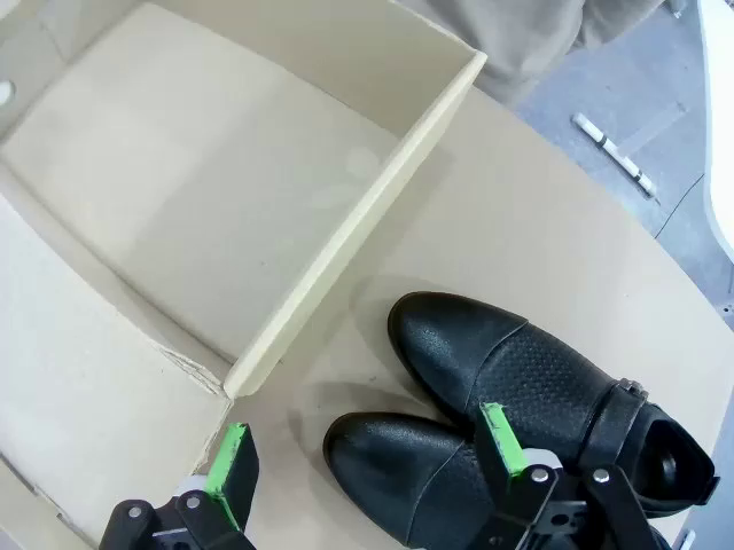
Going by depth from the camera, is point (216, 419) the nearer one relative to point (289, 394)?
yes
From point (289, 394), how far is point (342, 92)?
8.8 inches
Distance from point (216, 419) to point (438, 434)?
5.4 inches
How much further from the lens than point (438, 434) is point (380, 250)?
2.3 inches
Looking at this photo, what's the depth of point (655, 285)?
13.0 inches
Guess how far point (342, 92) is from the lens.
11.7 inches
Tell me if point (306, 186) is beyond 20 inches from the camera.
no
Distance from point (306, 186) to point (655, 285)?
12.9 inches
